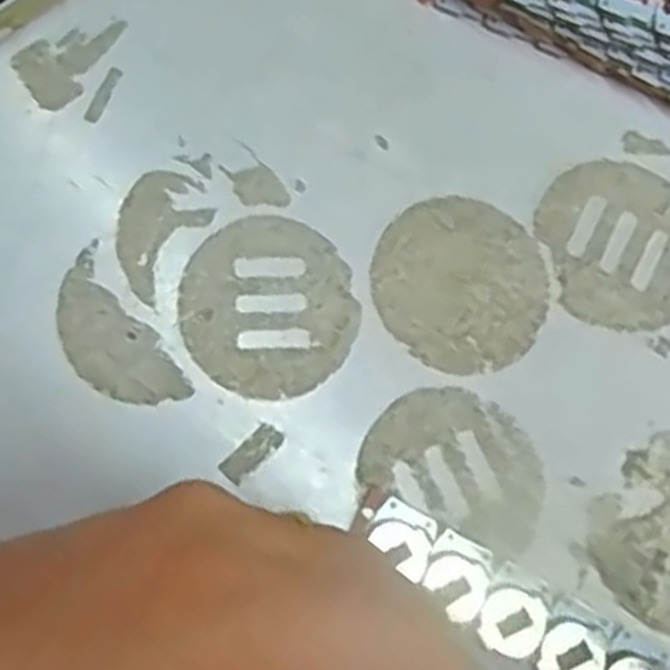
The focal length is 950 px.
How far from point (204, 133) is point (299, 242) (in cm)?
4.6

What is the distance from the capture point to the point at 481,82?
12.34 inches

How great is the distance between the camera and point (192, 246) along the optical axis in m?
0.291

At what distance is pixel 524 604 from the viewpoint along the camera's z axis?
0.952 ft

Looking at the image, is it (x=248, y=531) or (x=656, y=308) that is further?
(x=656, y=308)

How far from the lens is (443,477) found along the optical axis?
29.7cm

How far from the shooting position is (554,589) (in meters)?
0.295

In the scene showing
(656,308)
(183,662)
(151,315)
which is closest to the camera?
(183,662)

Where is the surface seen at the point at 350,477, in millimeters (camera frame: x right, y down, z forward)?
(3, 40, 291)

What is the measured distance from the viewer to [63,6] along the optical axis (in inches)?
11.32

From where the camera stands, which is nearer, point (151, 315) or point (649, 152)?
point (151, 315)

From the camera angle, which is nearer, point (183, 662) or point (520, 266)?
point (183, 662)

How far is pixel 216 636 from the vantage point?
0.620 feet

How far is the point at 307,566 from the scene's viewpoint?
0.685 feet

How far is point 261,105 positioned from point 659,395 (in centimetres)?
15.1

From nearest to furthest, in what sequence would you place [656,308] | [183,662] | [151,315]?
[183,662], [151,315], [656,308]

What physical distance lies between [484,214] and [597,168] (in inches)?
1.63

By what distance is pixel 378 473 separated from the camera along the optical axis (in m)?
0.294

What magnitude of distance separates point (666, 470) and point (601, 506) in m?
0.022

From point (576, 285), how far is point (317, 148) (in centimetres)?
9.1

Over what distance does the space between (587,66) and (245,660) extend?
0.717ft

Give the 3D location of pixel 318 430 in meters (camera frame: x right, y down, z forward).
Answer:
(-0.006, 0.027, 0.291)

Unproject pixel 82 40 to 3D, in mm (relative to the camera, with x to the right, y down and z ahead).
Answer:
(-82, -95, 292)
